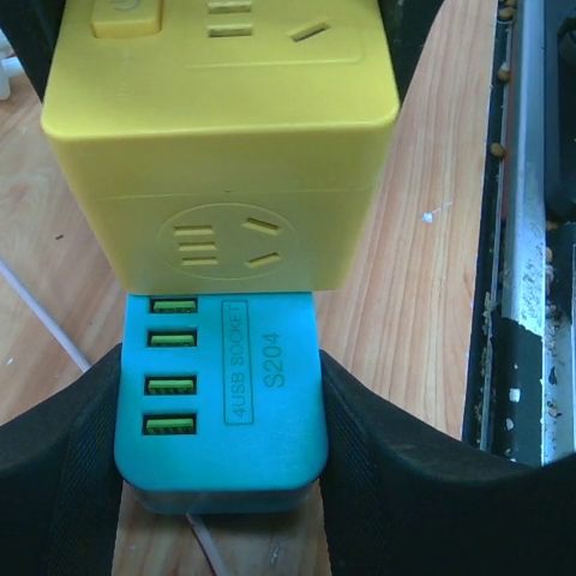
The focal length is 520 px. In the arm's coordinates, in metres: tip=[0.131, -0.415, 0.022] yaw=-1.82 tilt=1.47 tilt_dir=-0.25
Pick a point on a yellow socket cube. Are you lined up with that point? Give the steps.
Yellow socket cube: pixel (216, 132)
Going straight down, the gripper lands at: (227, 357)
Gap right in the image: about -0.001 m
Gap up in the image: about -0.001 m
Image right, in the arm's axes = (cos(yaw), sin(yaw)) = (cos(-1.82), sin(-1.82)) = (-0.247, -0.969)
Image up, in the arm's axes = (-sin(yaw), cos(yaw)) = (0.969, -0.247)
Move = gap right * image right + gap up * image up = -0.001 * (-0.247, -0.969) + (-0.001) * (0.969, -0.247) = (-0.001, 0.001) m
Target = tip + move = (0.131, -0.415) + (-0.001, 0.001) = (0.130, -0.414) m
Distance to move = sqrt((-0.001)^2 + 0.001^2) = 0.001 m
Lined up (within 0.02 m)? 0.001 < 0.02, so yes
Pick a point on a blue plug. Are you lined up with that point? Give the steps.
Blue plug: pixel (222, 408)
Going straight down, the gripper lands at: (227, 357)
Gap right in the image: about -0.001 m
Gap up in the image: about -0.024 m
Image right, in the arm's axes = (cos(yaw), sin(yaw)) = (cos(-1.82), sin(-1.82)) = (-0.247, -0.969)
Image up, in the arm's axes = (-sin(yaw), cos(yaw)) = (0.969, -0.247)
Move = gap right * image right + gap up * image up = -0.001 * (-0.247, -0.969) + (-0.024) * (0.969, -0.247) = (-0.023, 0.007) m
Target = tip + move = (0.131, -0.415) + (-0.023, 0.007) = (0.108, -0.408) m
Distance to move = sqrt((-0.023)^2 + 0.007^2) = 0.024 m
Lined up (within 0.02 m)? 0.024 >= 0.02, so no
